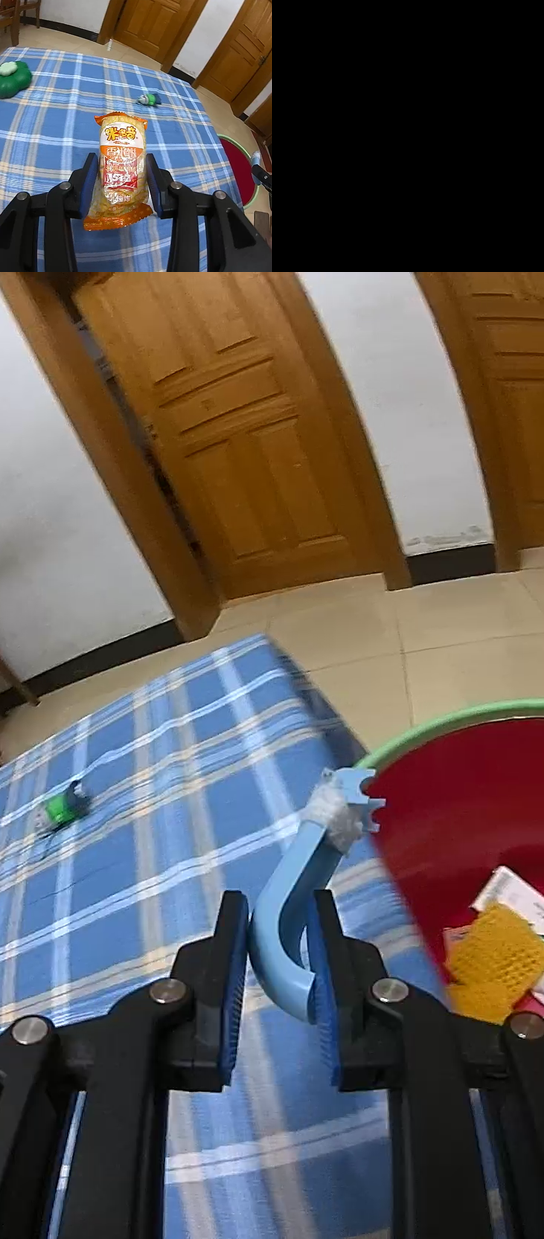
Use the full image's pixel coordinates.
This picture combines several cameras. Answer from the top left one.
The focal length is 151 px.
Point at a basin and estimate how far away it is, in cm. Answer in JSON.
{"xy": [234, 150], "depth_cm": 39.1}
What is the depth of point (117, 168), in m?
0.107
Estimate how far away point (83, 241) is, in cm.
12.0
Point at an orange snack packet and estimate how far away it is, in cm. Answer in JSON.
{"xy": [121, 165], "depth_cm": 10.8}
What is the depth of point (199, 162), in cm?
24.6
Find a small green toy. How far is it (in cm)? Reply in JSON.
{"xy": [149, 99], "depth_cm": 29.2}
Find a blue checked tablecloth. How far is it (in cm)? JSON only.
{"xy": [26, 140], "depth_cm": 17.4}
